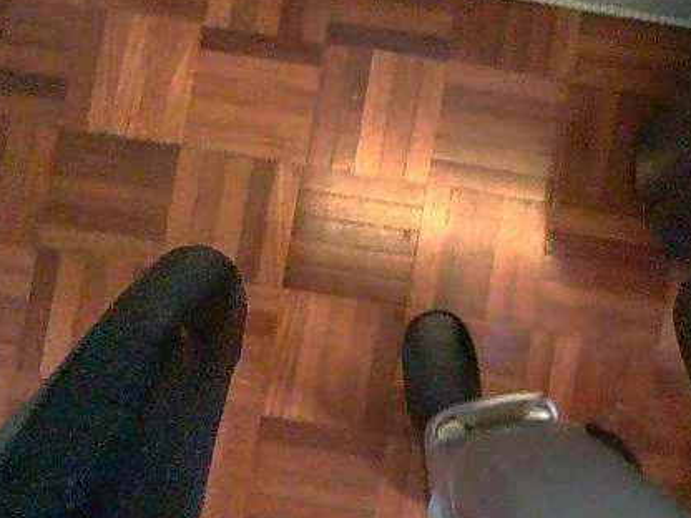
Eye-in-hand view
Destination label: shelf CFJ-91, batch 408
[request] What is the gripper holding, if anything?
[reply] It doesn't appear to be holding anything.
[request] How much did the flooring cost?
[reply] Can't tell from the photo
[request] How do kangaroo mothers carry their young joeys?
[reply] They carry them in a pouch on their belly.
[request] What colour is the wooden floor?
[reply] Reddish brown
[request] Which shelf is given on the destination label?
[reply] CFJ-91
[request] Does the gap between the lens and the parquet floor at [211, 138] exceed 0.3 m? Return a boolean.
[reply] True
